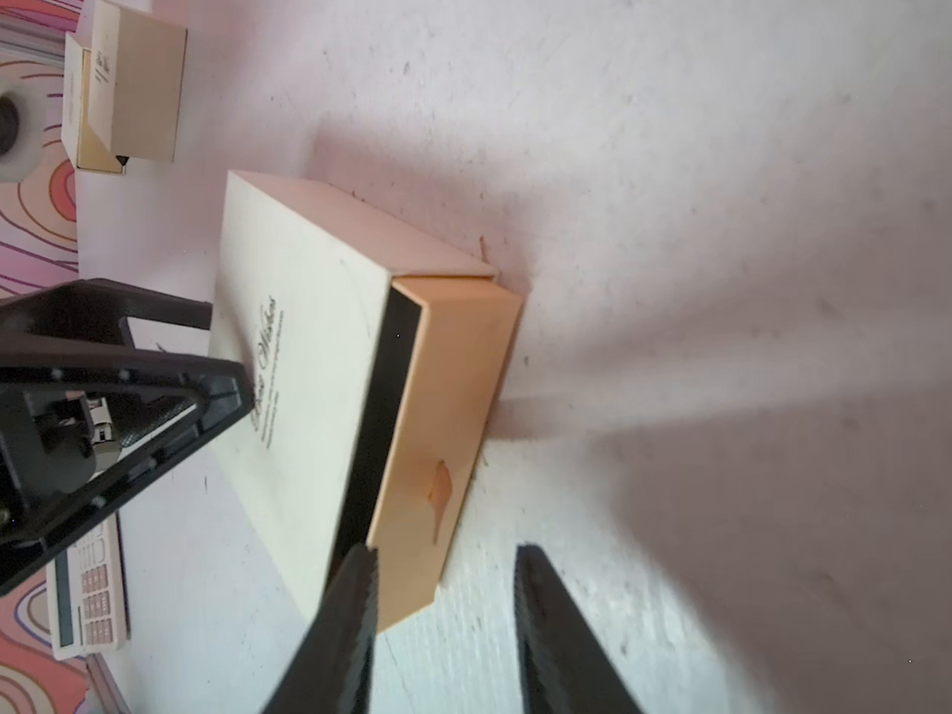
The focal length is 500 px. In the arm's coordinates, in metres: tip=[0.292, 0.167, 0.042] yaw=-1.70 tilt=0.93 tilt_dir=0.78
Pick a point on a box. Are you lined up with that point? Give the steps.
Box: pixel (139, 46)
Where the gripper would land if lowered vertically: (548, 526)
Gap right in the image: about -0.264 m
Gap up in the image: about 0.195 m
Image right, in the arm's axes = (cos(yaw), sin(yaw)) = (cos(-1.70), sin(-1.70)) = (-0.129, -0.992)
Image up, in the arm's axes = (-sin(yaw), cos(yaw)) = (0.992, -0.129)
Move = gap right * image right + gap up * image up = -0.264 * (-0.129, -0.992) + 0.195 * (0.992, -0.129) = (0.227, 0.237) m
Target = tip + move = (0.292, 0.167) + (0.227, 0.237) = (0.519, 0.404) m
Length of the move = sqrt(0.227^2 + 0.237^2) = 0.328 m
Lined up (within 0.02 m)? 0.328 >= 0.02, so no
